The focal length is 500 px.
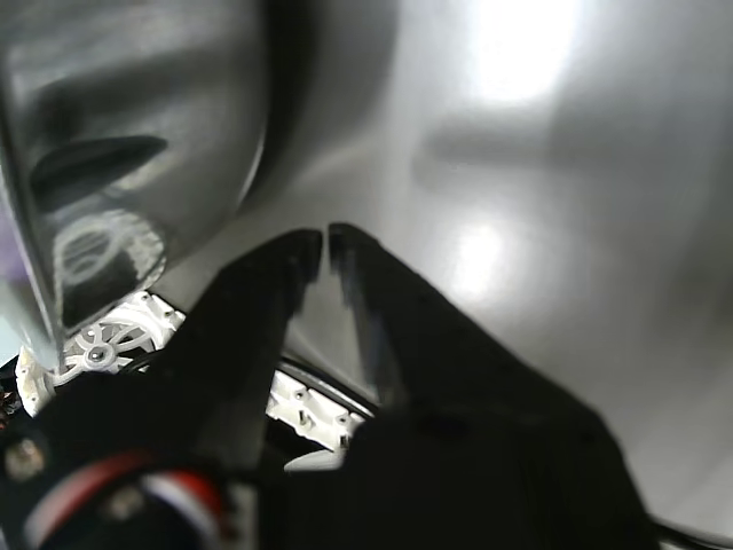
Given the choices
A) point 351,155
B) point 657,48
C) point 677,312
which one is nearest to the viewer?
point 657,48

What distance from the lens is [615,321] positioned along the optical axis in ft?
0.417

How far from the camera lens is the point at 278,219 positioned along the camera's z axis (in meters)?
0.191

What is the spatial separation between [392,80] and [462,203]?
41 mm

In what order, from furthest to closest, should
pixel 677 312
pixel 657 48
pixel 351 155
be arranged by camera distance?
pixel 351 155 → pixel 677 312 → pixel 657 48

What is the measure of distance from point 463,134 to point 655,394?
10.1cm

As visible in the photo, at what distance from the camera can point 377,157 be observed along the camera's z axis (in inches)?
5.86

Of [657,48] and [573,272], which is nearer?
[657,48]

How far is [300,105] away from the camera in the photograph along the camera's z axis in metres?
0.155

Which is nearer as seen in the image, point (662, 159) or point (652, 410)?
point (662, 159)

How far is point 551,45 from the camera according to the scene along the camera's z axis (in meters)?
0.100

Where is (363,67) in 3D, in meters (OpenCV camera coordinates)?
(0.003, -0.062, 0.134)

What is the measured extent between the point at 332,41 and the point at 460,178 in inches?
2.22

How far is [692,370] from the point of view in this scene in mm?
117

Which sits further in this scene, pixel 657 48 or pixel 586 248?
pixel 586 248

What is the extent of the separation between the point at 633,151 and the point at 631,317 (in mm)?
49

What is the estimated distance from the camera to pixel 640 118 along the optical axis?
9.6cm

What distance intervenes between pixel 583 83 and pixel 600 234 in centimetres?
4.1

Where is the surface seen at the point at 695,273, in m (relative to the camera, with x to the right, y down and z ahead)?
(0.091, -0.001, 0.104)

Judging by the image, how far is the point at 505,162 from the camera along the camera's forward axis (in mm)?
125

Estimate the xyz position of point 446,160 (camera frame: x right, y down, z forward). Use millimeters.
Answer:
(26, -33, 136)

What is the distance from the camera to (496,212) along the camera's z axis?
5.30 inches

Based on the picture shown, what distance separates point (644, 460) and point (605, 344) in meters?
0.055
